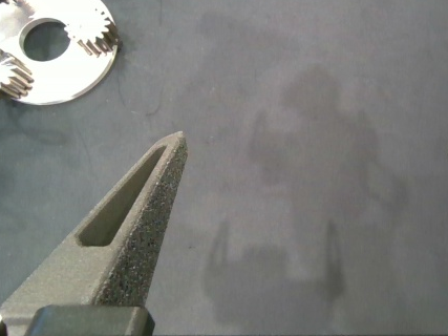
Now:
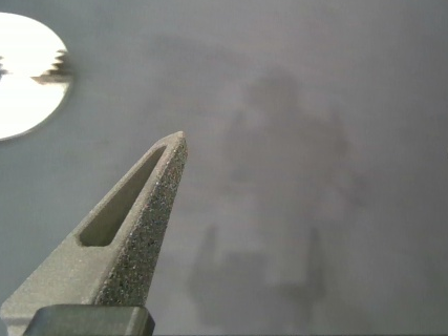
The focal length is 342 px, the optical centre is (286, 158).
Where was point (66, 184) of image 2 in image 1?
[104, 152]
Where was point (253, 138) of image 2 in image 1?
[293, 124]
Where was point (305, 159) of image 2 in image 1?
[345, 152]
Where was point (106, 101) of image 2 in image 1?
[149, 74]
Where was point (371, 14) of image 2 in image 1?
[429, 6]
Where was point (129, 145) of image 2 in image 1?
[168, 120]
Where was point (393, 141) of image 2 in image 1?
[441, 142]
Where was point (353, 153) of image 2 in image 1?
[395, 151]
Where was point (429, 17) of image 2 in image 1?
out of view
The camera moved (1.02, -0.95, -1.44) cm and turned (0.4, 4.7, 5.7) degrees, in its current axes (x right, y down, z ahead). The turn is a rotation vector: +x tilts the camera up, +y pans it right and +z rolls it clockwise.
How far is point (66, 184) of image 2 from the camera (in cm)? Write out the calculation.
Same point in image 1: (104, 152)
Lens distortion: small
With the camera's turn undone = (104, 152) rotated by (-0.4, -4.7, -5.7) degrees = (67, 175)
Shift in y = 175 - 184 = -9 px, too small to triangulate
Depth by eye: about 32.9 cm
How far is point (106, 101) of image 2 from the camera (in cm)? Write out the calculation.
Same point in image 1: (149, 74)
Lens distortion: small
With the camera's turn undone = (149, 74) rotated by (-0.4, -4.7, -5.7) degrees = (108, 89)
Shift in y = 89 - 101 = -12 px
Pixels from centre = 89 - 158 = -69 px
Depth = (focal length * move down - pixels from centre * move ahead) / shift = (342 * (-0.95) - (-69) * (-1.44)) / (-12) = (-324.9 - 99.36) / (-12) = -424.26 / (-12) = 35.4 cm
